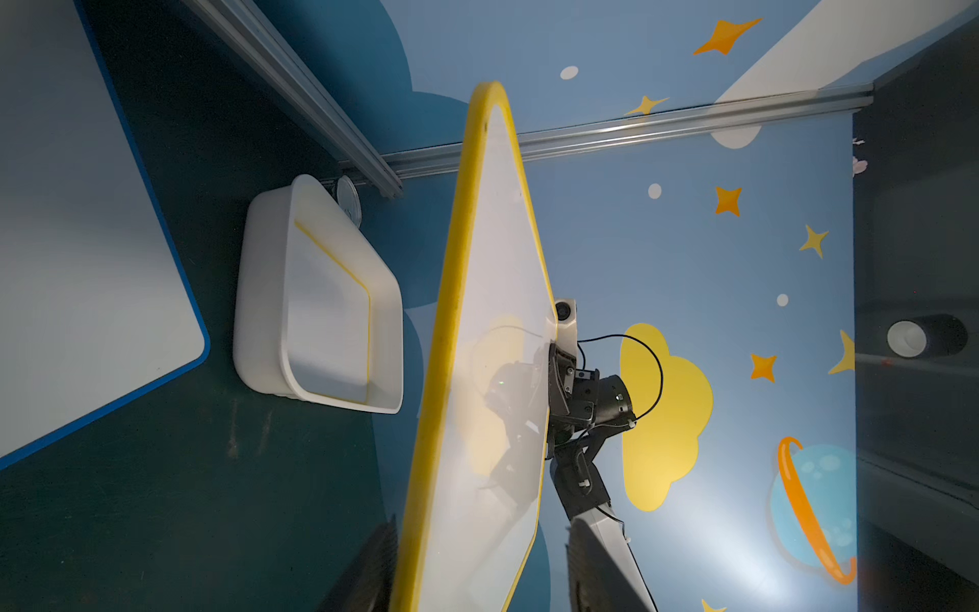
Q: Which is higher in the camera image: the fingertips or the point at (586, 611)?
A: the fingertips
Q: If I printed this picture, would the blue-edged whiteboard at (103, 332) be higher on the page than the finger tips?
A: yes
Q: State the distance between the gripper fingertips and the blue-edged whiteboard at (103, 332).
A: 0.302 meters
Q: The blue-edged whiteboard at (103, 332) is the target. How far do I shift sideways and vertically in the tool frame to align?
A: 0.263 meters to the left and 0.021 meters down
